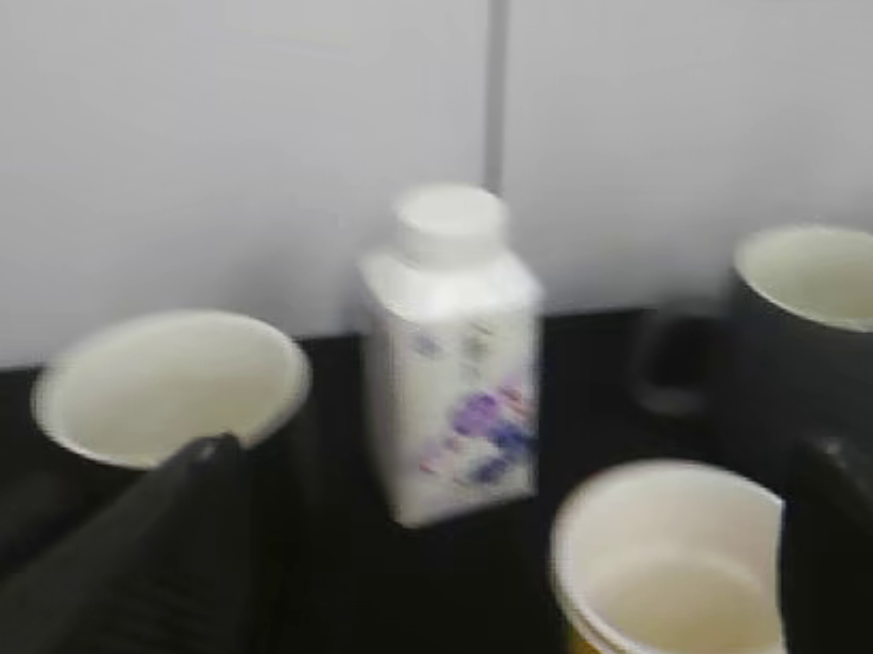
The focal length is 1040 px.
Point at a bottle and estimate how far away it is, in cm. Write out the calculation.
Position in the image: (452, 341)
Endpoints: (446, 185), (462, 513)
Size in pixels = sqrt((462 - 446)**2 + (513 - 185)**2) = 328 px
Real size ~ 12.2 cm
Depth = focal length * real size / size in pixels = 1040 * 12.2 / 328 = 38.7 cm
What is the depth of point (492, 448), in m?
0.39
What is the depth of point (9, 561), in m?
0.31
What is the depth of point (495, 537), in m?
0.38
